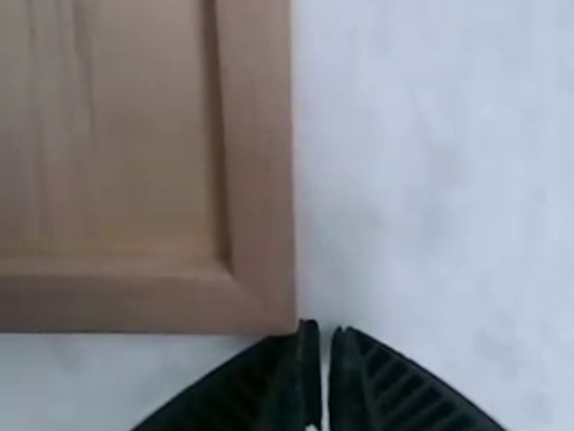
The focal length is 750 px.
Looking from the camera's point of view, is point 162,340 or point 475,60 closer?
point 475,60

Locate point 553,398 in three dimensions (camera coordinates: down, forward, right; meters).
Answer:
(0.032, 0.126, 0.046)

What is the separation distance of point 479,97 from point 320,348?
0.05 meters

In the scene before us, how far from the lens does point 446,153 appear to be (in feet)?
0.37

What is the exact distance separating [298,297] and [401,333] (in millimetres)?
18

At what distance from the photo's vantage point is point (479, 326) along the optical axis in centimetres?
12.2

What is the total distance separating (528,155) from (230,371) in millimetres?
56

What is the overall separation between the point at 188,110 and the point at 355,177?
27mm

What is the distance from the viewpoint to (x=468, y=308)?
0.397ft

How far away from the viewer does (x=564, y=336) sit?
0.400 feet

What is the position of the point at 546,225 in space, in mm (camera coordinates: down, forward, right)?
(2, 115, 41)

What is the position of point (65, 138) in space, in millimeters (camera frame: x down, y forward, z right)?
(-11, 116, -33)

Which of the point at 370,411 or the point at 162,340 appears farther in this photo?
the point at 162,340

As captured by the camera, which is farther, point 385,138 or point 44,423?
point 44,423

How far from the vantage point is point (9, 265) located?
0.401 ft

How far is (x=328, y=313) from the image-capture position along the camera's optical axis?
123 mm

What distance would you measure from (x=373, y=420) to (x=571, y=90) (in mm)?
56

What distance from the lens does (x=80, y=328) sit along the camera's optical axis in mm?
124

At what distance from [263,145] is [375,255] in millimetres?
25

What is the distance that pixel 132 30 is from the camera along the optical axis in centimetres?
10.9

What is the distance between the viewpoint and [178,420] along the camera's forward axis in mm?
104
